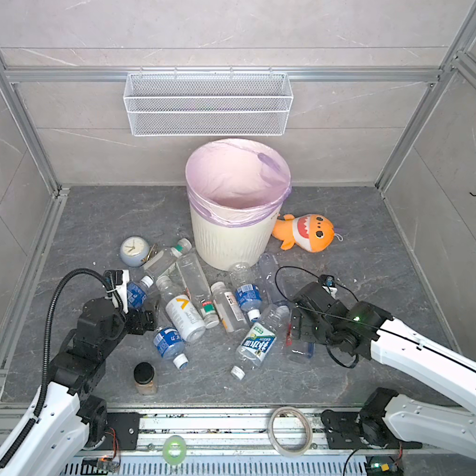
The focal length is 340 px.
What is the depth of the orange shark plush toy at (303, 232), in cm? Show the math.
Edge pixels: (302, 250), (304, 214)
Real size ≈ 10.6 cm
Size in pixels = √((304 − 302)² + (250 − 214)²) = 36 px
Distance = focal length × real size / size in pixels = 340 × 10.6 / 36 = 100.1 cm
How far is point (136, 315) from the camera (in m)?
0.715
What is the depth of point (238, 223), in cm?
80.4
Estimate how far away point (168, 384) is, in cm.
81.9
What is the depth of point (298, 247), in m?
1.037
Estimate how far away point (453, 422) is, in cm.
53.5
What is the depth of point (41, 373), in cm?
54.8
